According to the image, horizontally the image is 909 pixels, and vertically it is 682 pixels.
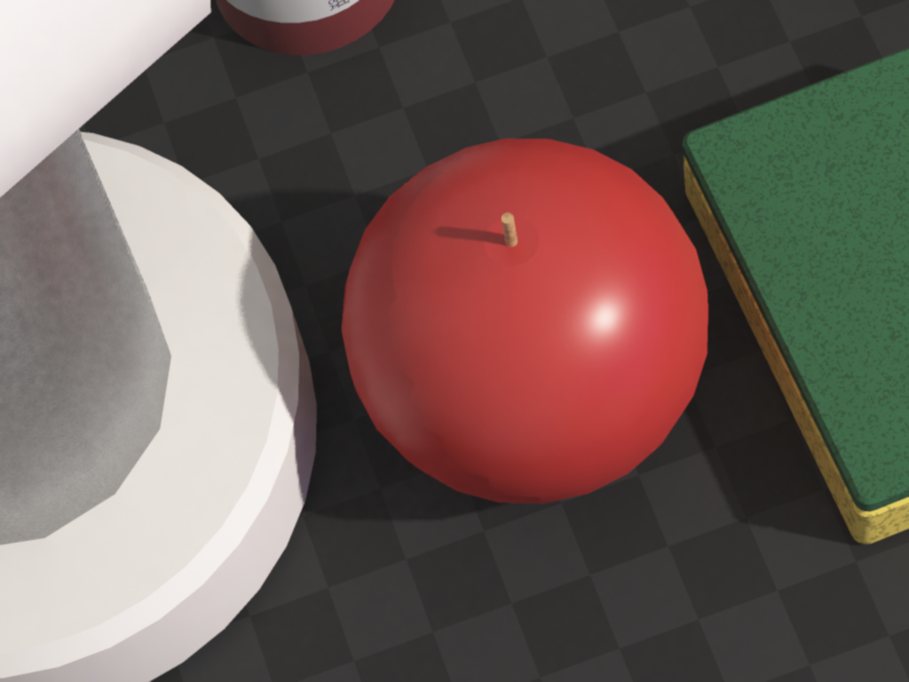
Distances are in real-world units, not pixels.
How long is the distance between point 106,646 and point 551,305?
0.120 metres

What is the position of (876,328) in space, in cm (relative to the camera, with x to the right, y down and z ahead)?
(9.3, -0.3, 63.4)

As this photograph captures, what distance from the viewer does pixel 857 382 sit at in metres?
0.629

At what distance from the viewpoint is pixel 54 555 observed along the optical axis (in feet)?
2.034

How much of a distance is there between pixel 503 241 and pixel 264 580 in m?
0.102

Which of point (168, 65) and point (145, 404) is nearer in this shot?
point (145, 404)

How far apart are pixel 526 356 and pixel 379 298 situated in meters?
0.036

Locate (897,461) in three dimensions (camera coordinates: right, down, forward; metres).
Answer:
(0.095, 0.026, 0.620)

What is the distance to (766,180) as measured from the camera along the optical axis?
653 mm

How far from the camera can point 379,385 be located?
611mm

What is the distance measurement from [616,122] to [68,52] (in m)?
0.236

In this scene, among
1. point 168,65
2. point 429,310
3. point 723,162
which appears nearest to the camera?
point 429,310

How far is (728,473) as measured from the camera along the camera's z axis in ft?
2.134

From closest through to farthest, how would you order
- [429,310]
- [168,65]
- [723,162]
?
[429,310]
[723,162]
[168,65]

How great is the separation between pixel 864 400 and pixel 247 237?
0.143 metres

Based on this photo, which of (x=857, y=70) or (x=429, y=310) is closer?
(x=429, y=310)

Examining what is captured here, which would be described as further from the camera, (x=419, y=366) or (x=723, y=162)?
(x=723, y=162)

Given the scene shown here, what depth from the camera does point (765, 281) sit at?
0.642 metres

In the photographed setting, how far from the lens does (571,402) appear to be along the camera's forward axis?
596 millimetres

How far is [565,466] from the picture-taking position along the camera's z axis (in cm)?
60.8

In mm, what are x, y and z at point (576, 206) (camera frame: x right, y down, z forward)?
(25, -28, 603)

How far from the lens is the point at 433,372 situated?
59.9 cm
